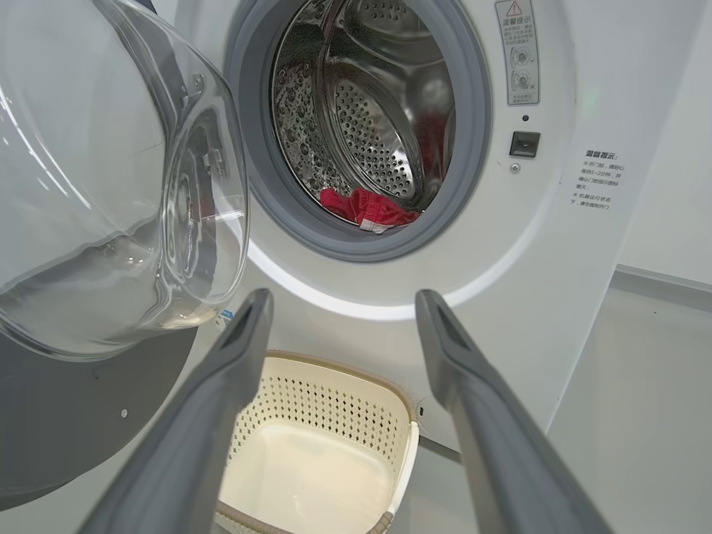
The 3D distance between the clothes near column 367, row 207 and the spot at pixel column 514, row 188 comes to 20.2 cm.
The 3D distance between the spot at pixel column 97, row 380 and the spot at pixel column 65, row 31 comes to 23.3 cm.
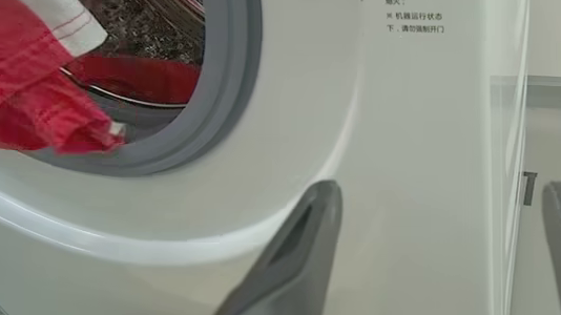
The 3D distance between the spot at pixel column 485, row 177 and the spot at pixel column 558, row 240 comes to 19.5 cm.
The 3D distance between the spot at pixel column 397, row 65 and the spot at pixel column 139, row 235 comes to 28.6 cm.
